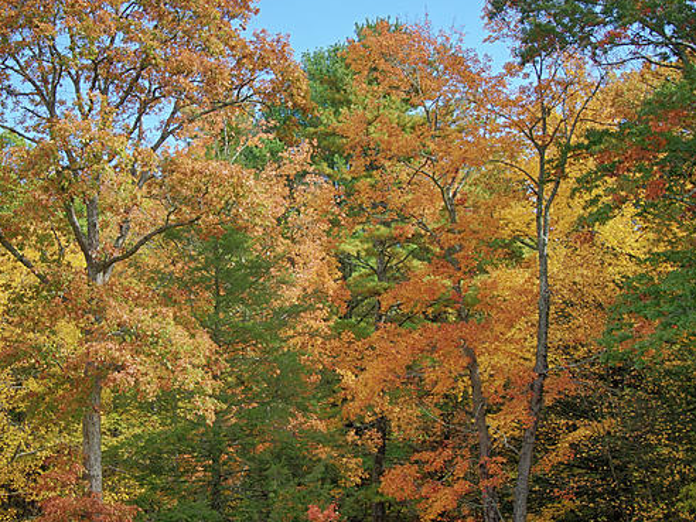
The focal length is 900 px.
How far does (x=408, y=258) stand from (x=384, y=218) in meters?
1.92

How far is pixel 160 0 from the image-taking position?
16008 mm

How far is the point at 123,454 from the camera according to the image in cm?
1947

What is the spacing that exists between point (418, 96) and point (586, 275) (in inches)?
217

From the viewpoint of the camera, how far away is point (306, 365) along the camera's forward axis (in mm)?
20298

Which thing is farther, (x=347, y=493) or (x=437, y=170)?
(x=347, y=493)

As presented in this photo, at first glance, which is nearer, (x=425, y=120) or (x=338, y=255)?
(x=425, y=120)

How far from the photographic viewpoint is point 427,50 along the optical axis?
1941 cm

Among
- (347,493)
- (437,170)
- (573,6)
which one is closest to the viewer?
(573,6)

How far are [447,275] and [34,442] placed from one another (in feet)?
33.9

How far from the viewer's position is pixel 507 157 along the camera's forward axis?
19502 millimetres

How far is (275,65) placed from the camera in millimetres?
16769

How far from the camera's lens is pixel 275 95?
17.2 meters

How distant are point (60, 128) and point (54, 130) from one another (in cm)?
42

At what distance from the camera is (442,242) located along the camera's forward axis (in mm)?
18678

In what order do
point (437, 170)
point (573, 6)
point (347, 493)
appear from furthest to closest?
point (347, 493) → point (437, 170) → point (573, 6)

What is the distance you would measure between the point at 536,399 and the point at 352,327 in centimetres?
730

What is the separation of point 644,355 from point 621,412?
382cm

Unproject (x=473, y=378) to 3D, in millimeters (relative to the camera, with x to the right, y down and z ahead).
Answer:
(2619, 2476, 19333)

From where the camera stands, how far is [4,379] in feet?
68.1

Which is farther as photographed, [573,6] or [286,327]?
[286,327]

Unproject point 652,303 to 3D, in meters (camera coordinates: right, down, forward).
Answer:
(4.85, 0.67, 14.89)

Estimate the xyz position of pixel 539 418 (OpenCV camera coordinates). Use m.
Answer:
(3.75, 3.09, 18.20)
